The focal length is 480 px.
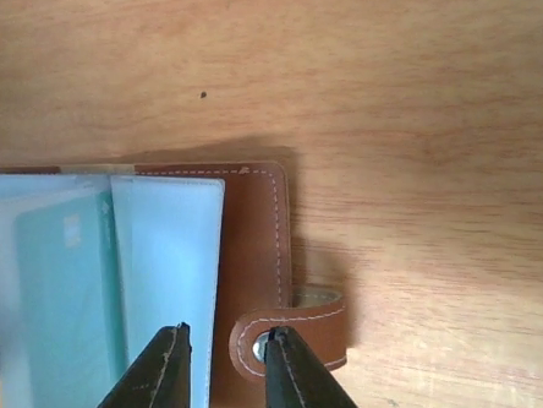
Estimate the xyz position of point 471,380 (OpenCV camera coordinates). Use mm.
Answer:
(57, 50, 145)

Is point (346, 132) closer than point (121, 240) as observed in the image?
Yes

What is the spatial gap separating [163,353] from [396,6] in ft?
0.366

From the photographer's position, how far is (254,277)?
161 mm

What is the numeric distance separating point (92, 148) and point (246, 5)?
0.083 m

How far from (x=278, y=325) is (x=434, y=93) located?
78 mm

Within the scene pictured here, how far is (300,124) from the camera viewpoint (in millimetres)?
152

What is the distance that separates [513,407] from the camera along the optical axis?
0.142 metres

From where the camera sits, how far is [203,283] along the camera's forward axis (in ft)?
0.513

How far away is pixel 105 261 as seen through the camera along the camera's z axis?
0.543 feet

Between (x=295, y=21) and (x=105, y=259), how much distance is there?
10.2 centimetres

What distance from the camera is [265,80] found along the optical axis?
0.154m

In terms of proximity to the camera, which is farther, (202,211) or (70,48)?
(70,48)

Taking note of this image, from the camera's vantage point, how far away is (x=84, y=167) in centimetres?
18.7

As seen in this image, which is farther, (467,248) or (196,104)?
(196,104)

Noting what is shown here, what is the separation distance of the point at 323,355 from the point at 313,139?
2.58 inches

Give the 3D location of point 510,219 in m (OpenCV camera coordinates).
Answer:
(0.063, 0.004, 0.134)

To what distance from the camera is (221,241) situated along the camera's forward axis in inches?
6.43

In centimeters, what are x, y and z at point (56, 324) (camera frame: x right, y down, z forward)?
(-6.5, 3.7, 14.2)

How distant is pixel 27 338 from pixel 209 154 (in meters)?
0.081

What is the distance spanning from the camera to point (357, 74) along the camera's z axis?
143 millimetres
